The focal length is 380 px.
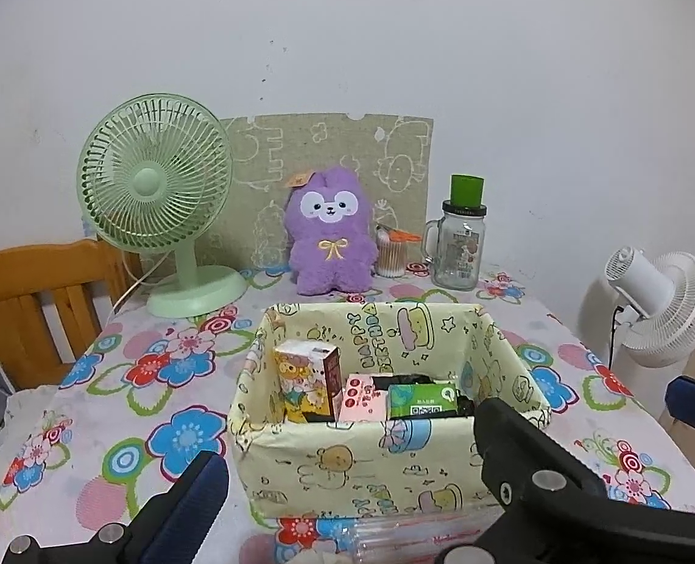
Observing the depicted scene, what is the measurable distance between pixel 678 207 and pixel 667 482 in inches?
35.66

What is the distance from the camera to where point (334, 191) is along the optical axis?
0.61 metres

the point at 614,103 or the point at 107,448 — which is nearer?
the point at 107,448

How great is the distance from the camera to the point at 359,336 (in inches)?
13.03

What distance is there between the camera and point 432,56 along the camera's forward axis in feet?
1.93

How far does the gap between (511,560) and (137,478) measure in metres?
0.32

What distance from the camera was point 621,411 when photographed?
315 millimetres

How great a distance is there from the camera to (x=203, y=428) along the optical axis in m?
0.32

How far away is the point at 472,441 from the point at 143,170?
1.470 feet

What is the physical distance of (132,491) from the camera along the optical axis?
239mm

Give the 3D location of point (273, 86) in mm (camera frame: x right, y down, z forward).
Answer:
(-134, -348, 588)

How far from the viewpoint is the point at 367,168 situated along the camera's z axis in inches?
26.09

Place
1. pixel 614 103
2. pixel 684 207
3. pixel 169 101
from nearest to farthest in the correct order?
1. pixel 169 101
2. pixel 614 103
3. pixel 684 207

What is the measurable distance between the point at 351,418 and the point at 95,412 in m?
0.29

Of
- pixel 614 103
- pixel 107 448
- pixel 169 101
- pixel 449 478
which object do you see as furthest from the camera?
pixel 614 103

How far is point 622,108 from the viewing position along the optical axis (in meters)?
0.63

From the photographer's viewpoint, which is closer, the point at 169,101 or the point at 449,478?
the point at 449,478

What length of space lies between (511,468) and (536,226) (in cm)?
77.4

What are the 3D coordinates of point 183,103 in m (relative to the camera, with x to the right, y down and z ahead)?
(-0.203, -0.229, 0.398)

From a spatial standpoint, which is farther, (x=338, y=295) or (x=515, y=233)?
(x=515, y=233)

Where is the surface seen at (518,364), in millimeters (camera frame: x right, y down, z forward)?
(121, 56, 242)

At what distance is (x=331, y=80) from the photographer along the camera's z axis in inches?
23.40

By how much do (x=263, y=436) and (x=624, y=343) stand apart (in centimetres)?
81.8
